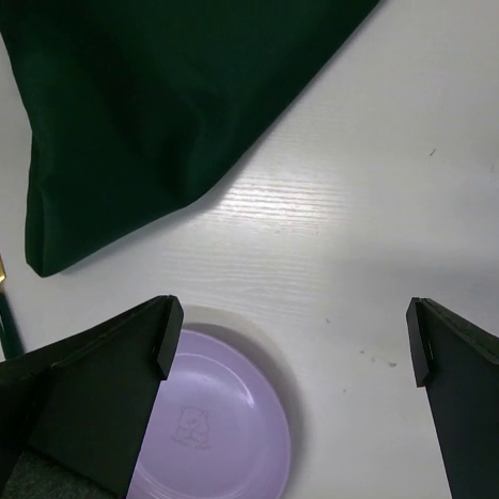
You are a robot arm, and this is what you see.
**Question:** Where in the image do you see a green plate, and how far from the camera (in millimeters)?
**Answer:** Can't see any green plate.

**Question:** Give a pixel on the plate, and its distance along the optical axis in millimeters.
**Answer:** (208, 426), 383 millimeters

